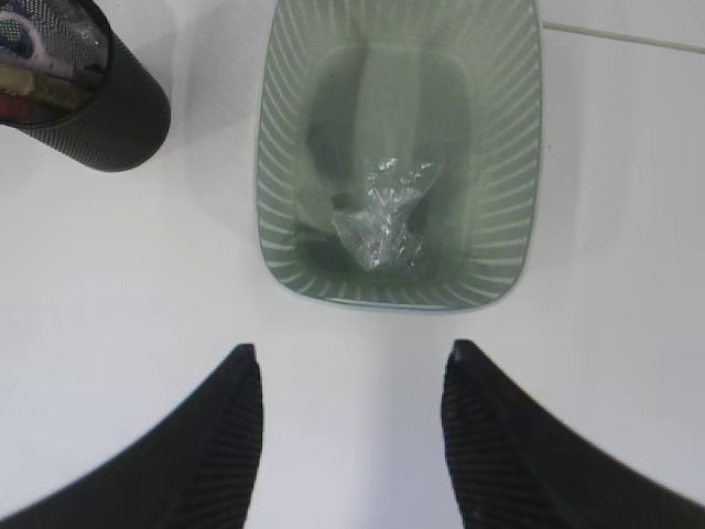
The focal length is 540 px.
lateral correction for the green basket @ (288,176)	left
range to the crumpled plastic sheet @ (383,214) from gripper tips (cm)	22.9
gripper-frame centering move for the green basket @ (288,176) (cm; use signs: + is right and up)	[-3.7, -3.5]
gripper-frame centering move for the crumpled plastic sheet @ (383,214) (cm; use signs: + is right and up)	[2.6, -5.2]
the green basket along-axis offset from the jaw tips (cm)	24.9
